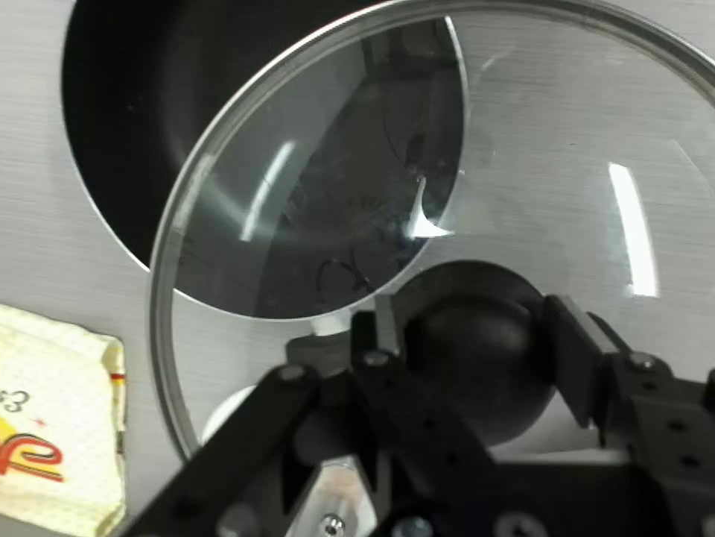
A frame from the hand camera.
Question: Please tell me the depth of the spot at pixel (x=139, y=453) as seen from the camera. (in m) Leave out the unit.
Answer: 0.591

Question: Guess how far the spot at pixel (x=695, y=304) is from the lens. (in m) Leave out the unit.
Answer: 0.393

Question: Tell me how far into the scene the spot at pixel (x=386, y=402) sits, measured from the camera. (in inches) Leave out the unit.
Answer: 4.2

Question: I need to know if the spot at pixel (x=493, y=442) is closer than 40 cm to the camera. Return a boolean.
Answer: True

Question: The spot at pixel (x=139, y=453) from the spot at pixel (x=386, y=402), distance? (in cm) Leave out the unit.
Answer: 56.6

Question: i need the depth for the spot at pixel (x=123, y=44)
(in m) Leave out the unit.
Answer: 0.377

